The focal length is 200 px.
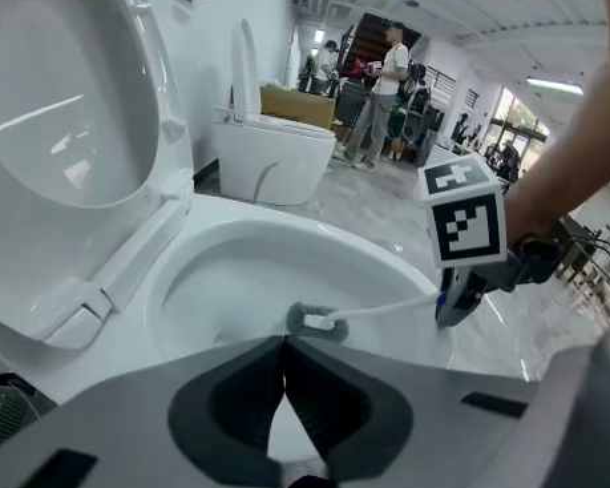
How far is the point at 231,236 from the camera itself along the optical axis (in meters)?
0.335

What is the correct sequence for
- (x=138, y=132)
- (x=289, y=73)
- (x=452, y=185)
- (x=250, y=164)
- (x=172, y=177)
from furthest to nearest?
1. (x=289, y=73)
2. (x=250, y=164)
3. (x=172, y=177)
4. (x=138, y=132)
5. (x=452, y=185)

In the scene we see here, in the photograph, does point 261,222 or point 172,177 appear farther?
point 261,222

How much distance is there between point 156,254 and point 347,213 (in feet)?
4.046

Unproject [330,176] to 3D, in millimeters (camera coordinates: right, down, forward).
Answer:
(244, -633, 1833)

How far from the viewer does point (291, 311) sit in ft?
1.220

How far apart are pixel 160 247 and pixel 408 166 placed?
4.144m

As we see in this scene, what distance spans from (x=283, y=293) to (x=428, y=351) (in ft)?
0.907

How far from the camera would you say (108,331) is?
0.134 meters

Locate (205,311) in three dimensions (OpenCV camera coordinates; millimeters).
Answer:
(-194, 137, 357)

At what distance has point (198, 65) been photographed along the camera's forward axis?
0.744 meters

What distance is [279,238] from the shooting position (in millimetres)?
364

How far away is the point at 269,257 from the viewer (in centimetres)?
39.1

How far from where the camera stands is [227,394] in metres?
0.060

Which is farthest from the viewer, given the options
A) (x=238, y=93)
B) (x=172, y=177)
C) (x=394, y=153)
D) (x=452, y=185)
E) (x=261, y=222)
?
(x=394, y=153)

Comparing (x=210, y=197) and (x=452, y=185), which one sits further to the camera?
(x=210, y=197)

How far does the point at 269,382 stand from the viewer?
8.6cm

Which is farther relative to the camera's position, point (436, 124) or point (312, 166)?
point (436, 124)

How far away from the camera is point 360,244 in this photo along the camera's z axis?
1.177 feet

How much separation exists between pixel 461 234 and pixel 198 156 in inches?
50.94

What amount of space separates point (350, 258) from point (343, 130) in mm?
3661

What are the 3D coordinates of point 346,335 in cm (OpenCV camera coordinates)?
(7.8, 16.8, 35.4)

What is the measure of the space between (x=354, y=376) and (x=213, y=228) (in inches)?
11.72
